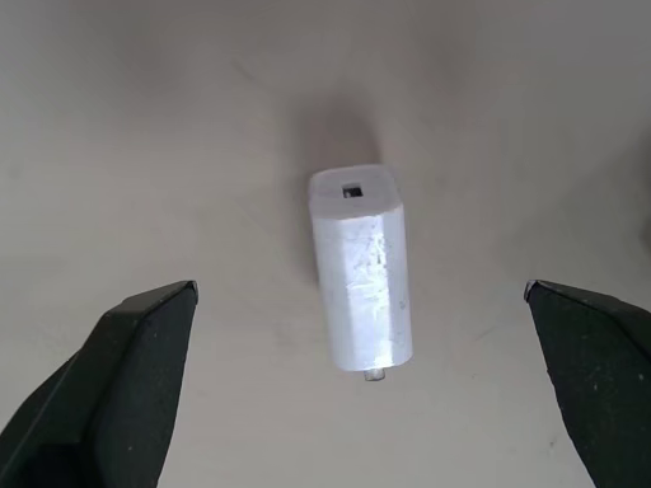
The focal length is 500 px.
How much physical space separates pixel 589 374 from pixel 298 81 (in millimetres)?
101

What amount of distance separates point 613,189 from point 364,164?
0.266ft

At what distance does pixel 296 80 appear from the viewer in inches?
5.46

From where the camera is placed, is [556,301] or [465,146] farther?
[465,146]

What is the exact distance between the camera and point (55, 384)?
2.49 inches

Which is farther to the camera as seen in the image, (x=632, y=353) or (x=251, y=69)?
(x=251, y=69)

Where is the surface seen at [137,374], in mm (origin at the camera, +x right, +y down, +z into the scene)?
(-26, 18, 69)

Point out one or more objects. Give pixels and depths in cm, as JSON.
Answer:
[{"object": "white charger", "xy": [361, 268], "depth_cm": 13.4}]

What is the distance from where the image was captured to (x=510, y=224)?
0.538ft

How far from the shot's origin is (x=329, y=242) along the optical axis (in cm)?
13.2

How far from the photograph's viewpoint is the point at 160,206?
0.500 feet

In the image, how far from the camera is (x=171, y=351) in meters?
0.086

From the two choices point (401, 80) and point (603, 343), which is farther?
point (401, 80)

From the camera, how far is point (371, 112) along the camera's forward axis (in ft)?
0.473

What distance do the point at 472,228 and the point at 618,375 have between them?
9.2 cm

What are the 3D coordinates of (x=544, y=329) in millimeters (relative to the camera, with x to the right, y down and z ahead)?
(43, 17, 98)

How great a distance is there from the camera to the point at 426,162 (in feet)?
0.499

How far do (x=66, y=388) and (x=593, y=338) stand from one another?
78 millimetres
